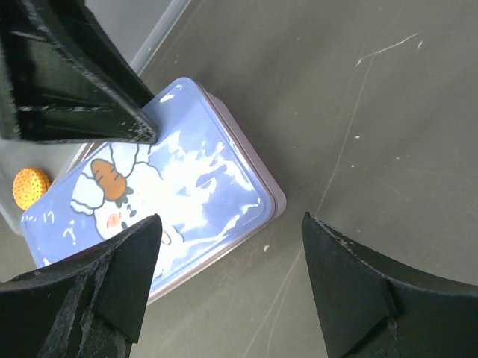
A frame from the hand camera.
Measured along the approach axis, the fingertips are short of the orange cookie by 4.6 inches.
Centering the tool tip on the lid near (x=193, y=178) calls for a sideways translation of 1.0 inches to the left.
Ignoring sideways offset, the lid near (x=193, y=178) is ahead of the fingertips along the tool axis by 1.8 inches.
